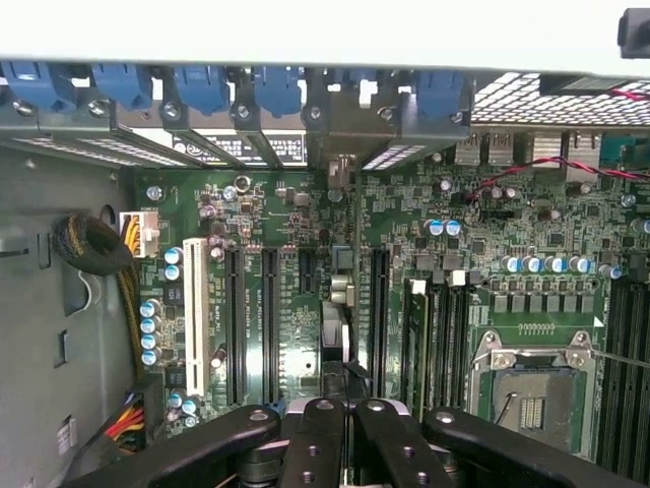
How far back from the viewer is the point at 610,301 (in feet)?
0.769

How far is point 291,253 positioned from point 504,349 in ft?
0.450

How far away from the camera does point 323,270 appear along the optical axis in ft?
0.746

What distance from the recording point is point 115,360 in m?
0.210

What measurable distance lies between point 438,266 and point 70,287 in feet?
0.607

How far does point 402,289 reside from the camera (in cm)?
23.0

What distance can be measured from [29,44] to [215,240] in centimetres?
15.1

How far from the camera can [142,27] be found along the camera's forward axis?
70 millimetres

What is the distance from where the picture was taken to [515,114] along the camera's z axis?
0.552 ft

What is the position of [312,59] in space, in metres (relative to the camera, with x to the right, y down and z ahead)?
(-0.002, -0.034, 0.072)

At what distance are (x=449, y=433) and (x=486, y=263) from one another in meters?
0.158

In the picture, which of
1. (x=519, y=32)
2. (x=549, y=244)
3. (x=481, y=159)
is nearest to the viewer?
(x=519, y=32)

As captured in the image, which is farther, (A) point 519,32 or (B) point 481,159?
(B) point 481,159

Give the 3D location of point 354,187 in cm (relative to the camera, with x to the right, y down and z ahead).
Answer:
(1.7, -3.4, 22.2)

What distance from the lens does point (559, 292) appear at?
0.768 ft

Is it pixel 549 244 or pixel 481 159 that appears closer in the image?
pixel 481 159

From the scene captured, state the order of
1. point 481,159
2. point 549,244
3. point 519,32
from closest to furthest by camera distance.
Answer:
point 519,32
point 481,159
point 549,244

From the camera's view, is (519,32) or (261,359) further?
(261,359)

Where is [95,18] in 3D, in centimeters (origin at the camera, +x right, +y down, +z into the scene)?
(-4.0, -4.0, 7.0)

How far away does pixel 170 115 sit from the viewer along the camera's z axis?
0.368 feet

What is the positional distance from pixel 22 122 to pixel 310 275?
0.476 feet

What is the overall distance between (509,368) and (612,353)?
6.4cm

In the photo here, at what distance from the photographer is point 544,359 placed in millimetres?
236
